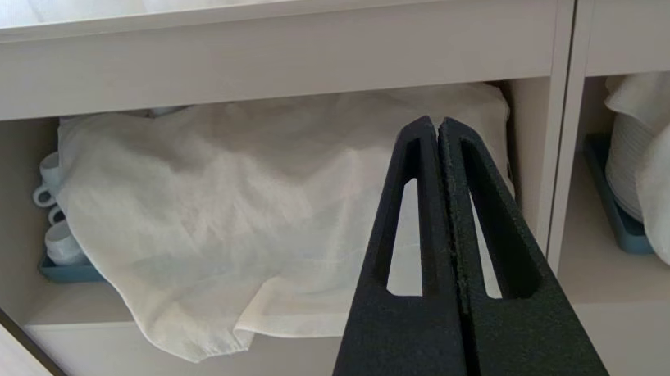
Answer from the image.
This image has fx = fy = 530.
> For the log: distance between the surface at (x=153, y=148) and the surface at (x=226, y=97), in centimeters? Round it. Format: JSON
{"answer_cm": 35}
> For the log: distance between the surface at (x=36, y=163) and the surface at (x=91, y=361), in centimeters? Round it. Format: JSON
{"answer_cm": 35}
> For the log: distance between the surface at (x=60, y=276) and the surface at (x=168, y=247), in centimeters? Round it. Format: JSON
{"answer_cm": 23}
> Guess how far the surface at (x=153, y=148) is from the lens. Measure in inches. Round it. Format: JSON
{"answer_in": 34}
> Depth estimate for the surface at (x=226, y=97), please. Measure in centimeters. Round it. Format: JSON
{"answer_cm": 57}
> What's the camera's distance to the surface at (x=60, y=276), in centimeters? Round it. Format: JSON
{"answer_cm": 96}
